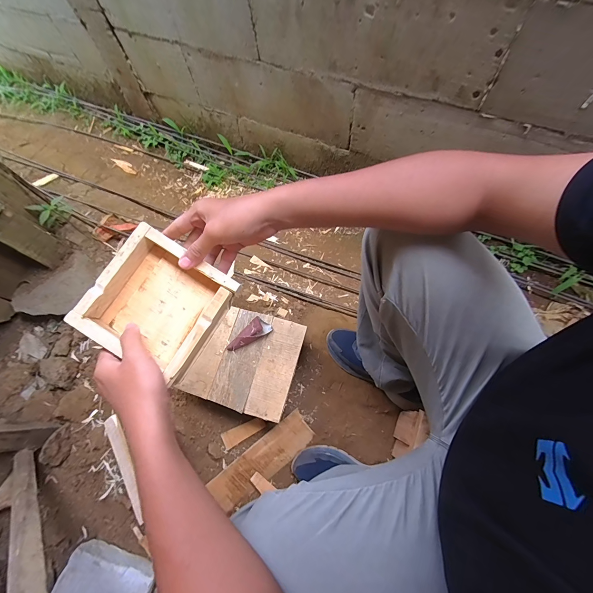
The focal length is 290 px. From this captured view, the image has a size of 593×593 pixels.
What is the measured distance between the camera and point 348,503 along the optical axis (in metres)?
0.365

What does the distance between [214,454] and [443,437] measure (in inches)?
22.00

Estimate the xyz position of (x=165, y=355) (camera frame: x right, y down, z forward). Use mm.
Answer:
(-169, 76, 370)

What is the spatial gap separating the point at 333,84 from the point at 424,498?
3.037 feet

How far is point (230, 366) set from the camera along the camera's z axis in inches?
26.98

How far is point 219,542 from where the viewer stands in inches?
9.93

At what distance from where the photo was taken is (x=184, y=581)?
0.228m

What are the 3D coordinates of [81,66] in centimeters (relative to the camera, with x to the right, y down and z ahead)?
(-91.3, -97.7, 121.1)

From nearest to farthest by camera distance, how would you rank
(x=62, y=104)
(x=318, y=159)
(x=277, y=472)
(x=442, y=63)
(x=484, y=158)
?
1. (x=484, y=158)
2. (x=442, y=63)
3. (x=277, y=472)
4. (x=318, y=159)
5. (x=62, y=104)

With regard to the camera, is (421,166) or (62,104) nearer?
(421,166)

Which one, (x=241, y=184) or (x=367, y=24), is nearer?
(x=367, y=24)

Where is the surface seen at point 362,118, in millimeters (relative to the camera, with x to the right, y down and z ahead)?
(186, -500, 800)

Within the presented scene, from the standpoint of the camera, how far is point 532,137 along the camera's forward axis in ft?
2.053

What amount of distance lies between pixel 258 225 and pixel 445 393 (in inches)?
14.55

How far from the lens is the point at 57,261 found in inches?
38.25

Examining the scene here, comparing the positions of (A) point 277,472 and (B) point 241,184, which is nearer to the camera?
(A) point 277,472

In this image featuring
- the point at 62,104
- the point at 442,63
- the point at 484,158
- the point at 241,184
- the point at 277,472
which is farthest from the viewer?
the point at 62,104

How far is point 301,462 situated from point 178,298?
534 mm

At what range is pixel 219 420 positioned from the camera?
0.755 m

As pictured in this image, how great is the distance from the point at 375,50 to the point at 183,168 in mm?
909

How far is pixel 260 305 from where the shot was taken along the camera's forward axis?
84.7cm

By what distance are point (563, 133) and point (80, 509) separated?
1451 mm

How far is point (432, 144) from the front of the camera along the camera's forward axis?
747mm
